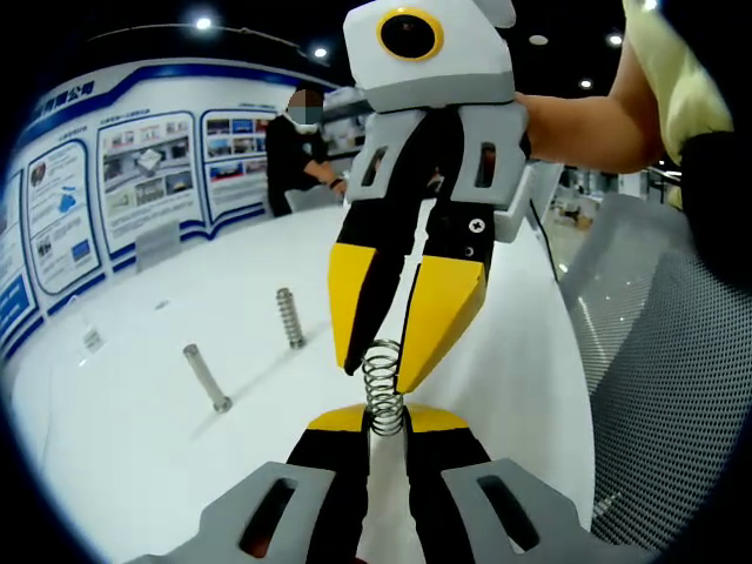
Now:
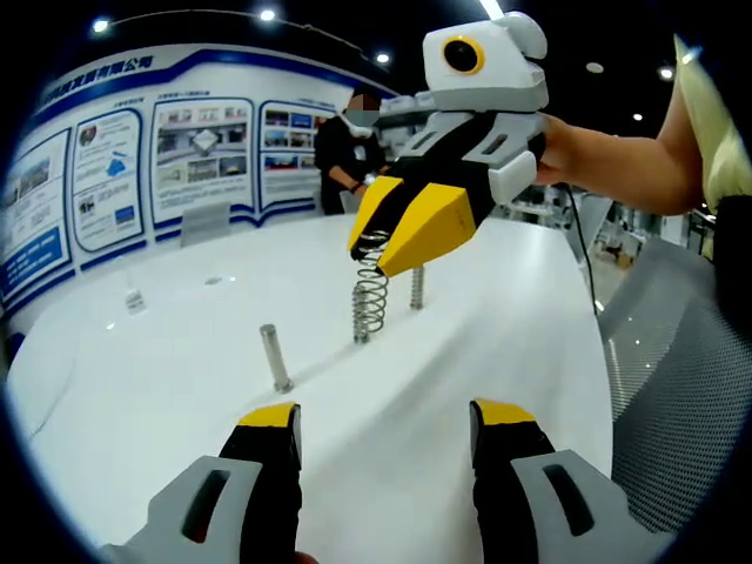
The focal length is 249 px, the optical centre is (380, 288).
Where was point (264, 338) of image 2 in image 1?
[190, 360]
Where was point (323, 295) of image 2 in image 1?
[263, 302]
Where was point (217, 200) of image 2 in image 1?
[167, 219]
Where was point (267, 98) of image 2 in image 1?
[206, 107]
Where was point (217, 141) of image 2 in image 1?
[161, 159]
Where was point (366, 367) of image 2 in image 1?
[303, 373]
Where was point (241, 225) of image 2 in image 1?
[193, 240]
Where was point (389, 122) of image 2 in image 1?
[331, 116]
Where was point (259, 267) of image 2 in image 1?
[204, 282]
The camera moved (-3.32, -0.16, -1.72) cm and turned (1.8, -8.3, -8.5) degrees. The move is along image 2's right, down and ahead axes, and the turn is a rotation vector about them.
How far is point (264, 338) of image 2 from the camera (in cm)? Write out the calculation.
In image 1: (190, 360)
Lens distortion: too large to triangulate
Depth by eye ≈ 16.1 cm
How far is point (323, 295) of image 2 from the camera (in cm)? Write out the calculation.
In image 1: (263, 302)
Lens distortion: too large to triangulate
Depth by eye ≈ 35.4 cm
